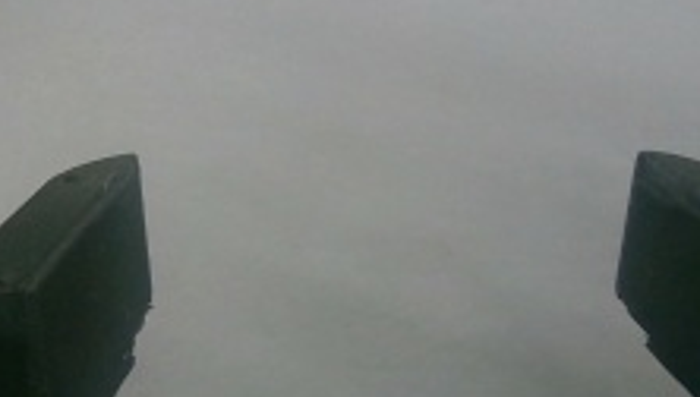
Q: Taking depth into account, what's the distance between the spot at x=345, y=174 and the spot at x=332, y=96 in centimetres? No need to be exact. Digits only.
A: 2
Q: Straight-line distance, the spot at x=212, y=152 to the spot at x=313, y=171 in centimetres? No need to be exact. Digits only.
A: 2
Q: Tell me the distance from the camera to the spot at x=332, y=96. (Unit: centimetres) No need to be exact. Digits only.
A: 16
Q: distance from camera to the spot at x=105, y=137 in centimetres? No need to be exact. Digits only.
A: 15
Q: Tell me which of the spot at x=376, y=338 and the spot at x=212, y=152 sits nearer to the lens.
A: spot at x=376, y=338
